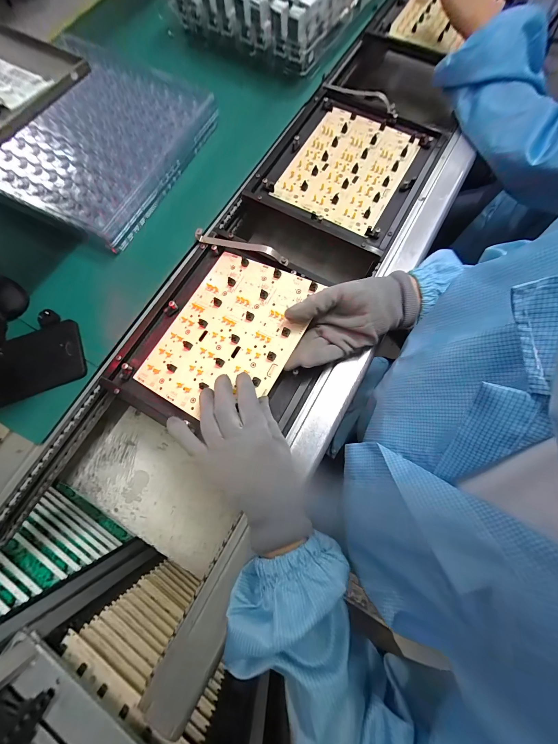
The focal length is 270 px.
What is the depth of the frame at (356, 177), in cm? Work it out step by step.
Edge pixels: (265, 158), (400, 221)
Real size ≈ 24.0 cm
Size in pixels = √((400 - 265)² + (221 - 158)²) = 149 px
Depth = focal length × real size / size in pixels = 270 × 24.0 / 149 = 43.5 cm
